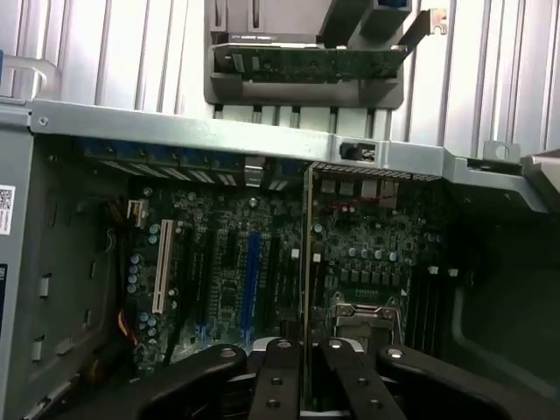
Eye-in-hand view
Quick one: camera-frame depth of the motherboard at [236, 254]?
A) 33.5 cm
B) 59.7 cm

A)

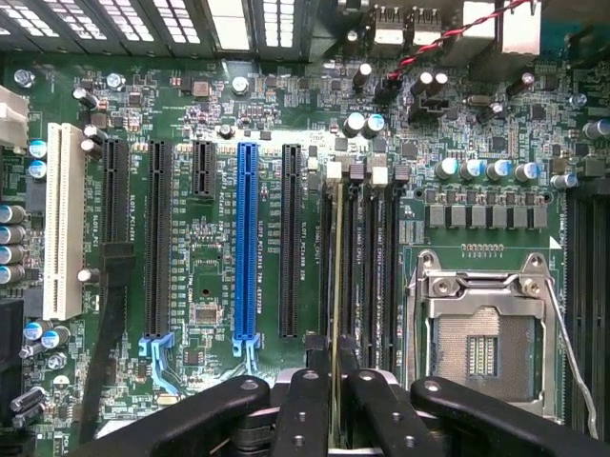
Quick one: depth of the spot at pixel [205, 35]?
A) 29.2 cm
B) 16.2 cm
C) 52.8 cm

B)

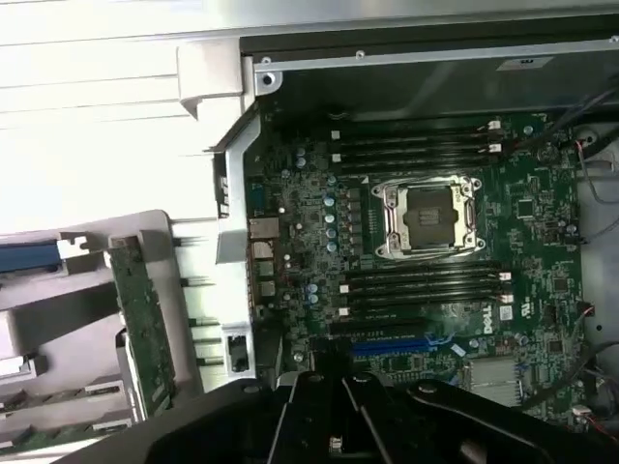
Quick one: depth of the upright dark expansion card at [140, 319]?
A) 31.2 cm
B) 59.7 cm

A)

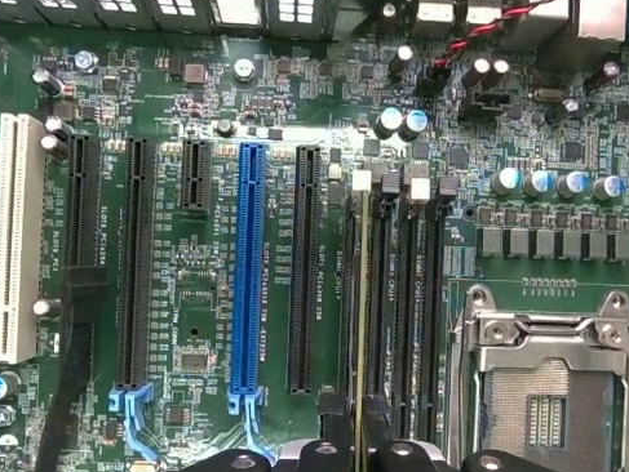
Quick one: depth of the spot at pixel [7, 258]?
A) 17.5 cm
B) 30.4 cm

A)

